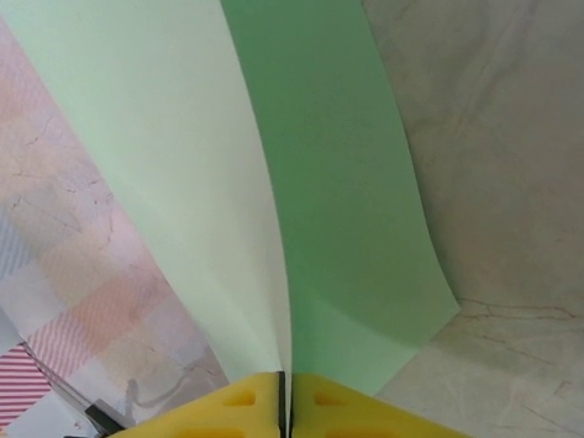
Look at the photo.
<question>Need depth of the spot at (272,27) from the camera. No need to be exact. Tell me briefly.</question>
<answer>75mm from the camera.</answer>
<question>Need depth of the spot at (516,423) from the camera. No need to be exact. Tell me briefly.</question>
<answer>96mm from the camera.</answer>
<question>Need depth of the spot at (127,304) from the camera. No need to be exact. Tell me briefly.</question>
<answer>221mm from the camera.</answer>
